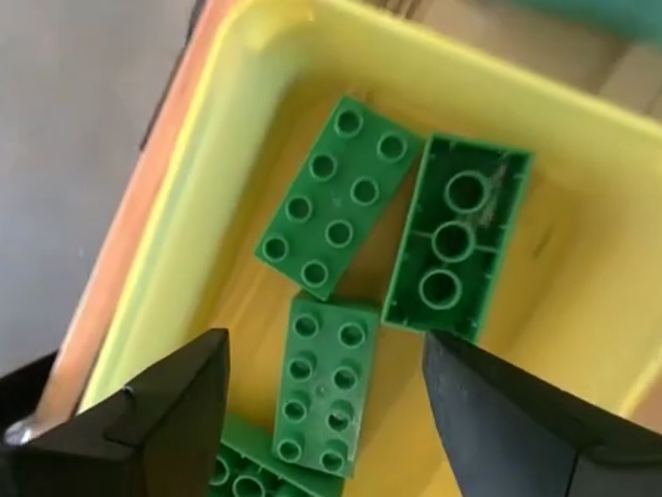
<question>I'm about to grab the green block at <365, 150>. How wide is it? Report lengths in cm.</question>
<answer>3.1 cm</answer>
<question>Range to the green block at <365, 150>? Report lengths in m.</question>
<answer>0.156 m</answer>
